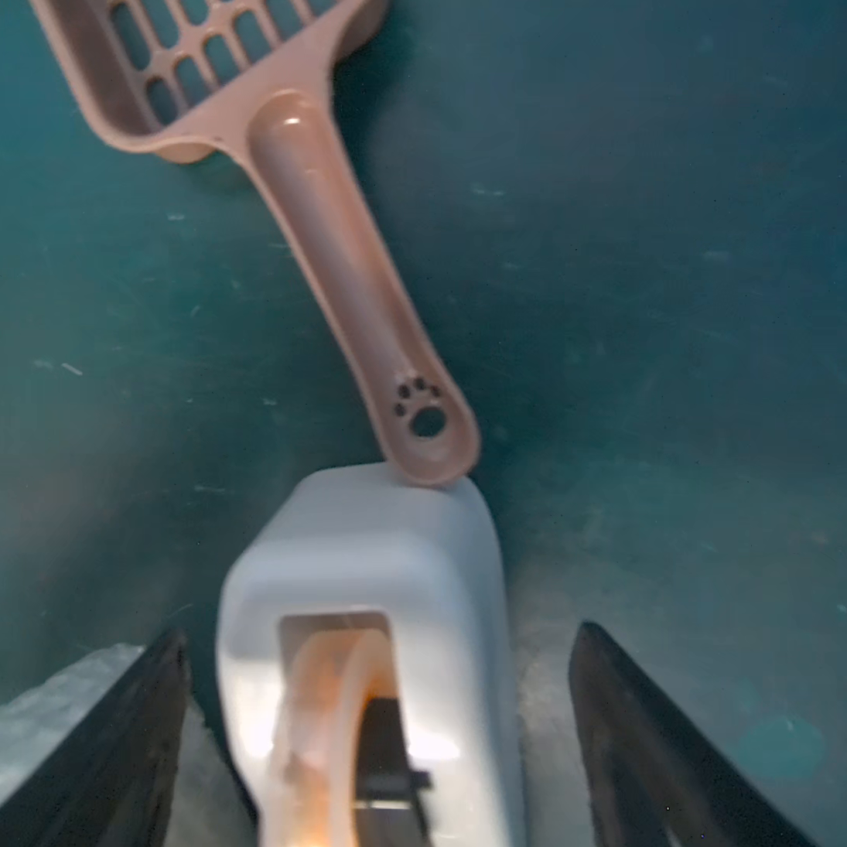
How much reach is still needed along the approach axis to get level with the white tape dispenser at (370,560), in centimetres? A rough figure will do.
Approx. 1 centimeter
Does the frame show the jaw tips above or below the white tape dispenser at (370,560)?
Below
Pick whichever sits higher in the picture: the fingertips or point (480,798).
The fingertips
